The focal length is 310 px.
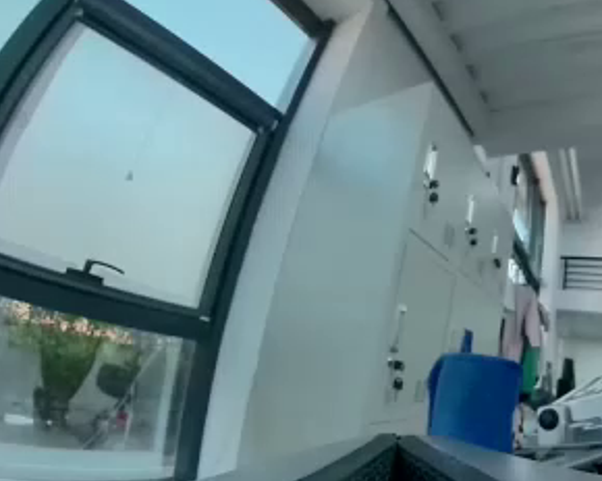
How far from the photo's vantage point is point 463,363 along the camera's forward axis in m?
0.13

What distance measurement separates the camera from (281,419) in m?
0.78

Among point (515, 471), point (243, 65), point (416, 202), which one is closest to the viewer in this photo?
point (515, 471)

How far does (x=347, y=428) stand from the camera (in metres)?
0.61

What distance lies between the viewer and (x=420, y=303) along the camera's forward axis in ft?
2.39

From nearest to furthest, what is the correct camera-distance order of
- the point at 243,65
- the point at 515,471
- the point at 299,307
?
1. the point at 515,471
2. the point at 299,307
3. the point at 243,65

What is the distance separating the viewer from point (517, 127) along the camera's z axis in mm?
1869

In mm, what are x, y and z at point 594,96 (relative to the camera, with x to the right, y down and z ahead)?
(1869, -1081, 1459)

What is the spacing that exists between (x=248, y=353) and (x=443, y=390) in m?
0.94

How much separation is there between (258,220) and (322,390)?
29.05 inches

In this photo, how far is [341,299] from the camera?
2.520 ft

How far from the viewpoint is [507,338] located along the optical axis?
5.154 ft

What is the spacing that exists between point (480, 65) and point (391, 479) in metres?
2.37

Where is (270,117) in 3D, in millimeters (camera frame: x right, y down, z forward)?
(-139, -521, 1344)

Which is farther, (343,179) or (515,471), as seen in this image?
(343,179)

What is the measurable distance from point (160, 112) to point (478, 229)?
1199mm

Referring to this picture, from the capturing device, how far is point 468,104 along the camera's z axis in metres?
1.91

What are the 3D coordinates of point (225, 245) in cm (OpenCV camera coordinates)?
(-28.8, 1.7, 122.8)

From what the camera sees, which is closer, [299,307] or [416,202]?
[416,202]

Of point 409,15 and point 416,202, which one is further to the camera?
point 409,15

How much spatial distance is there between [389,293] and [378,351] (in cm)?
13.1

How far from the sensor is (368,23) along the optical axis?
1.37m

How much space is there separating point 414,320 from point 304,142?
2.712 ft
